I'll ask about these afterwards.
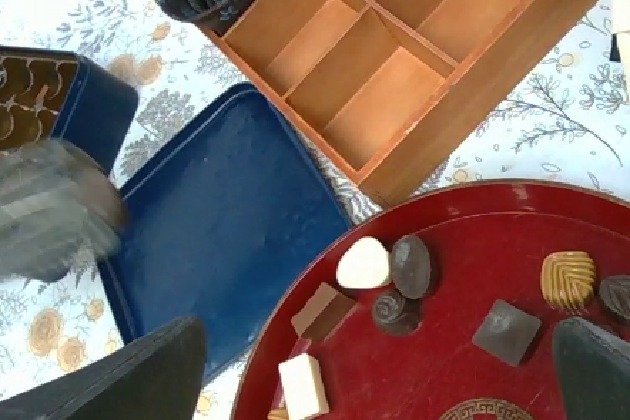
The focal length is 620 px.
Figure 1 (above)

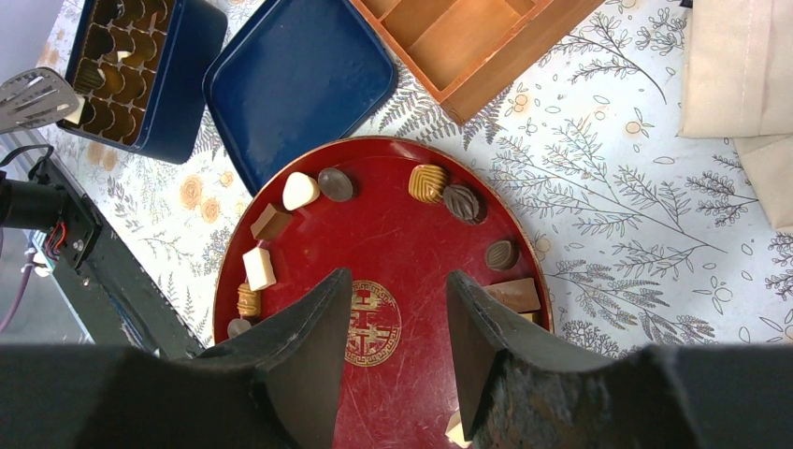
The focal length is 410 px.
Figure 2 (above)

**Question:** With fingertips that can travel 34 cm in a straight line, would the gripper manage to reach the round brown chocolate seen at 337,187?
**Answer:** yes

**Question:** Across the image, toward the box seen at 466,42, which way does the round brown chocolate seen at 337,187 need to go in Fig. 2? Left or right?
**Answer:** right

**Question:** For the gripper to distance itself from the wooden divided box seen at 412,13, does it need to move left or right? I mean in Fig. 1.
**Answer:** left

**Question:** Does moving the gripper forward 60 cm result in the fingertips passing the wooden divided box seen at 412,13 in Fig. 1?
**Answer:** yes

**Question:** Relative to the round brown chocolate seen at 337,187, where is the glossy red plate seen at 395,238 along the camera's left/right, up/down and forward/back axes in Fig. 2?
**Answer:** 4.9 cm right, 4.2 cm down, 1.0 cm back

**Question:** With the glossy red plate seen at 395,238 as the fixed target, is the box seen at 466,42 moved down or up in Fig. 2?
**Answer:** down

